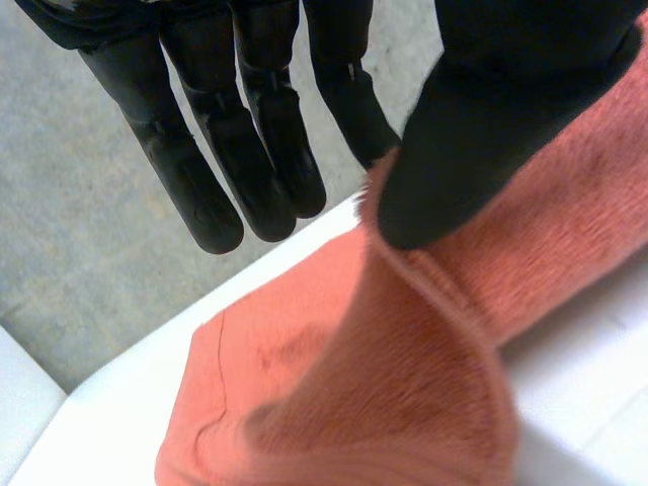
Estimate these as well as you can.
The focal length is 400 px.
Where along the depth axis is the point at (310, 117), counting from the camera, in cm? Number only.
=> 61.3
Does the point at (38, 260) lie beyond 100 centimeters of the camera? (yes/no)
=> No
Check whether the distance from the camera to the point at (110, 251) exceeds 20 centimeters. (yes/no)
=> Yes
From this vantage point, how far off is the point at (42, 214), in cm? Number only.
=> 53.2
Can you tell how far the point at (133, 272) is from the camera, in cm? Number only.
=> 57.1
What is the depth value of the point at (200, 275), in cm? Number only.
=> 59.7
